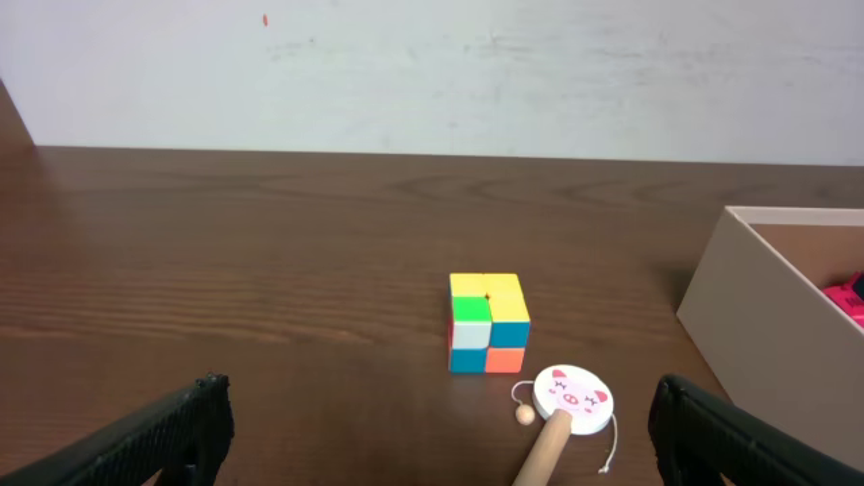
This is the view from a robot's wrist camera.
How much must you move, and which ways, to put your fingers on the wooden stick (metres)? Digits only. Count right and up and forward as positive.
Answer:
+0.061, -0.142, +0.097
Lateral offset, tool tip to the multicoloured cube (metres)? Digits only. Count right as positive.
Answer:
+0.035
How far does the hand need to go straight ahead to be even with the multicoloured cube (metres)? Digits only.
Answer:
0.157
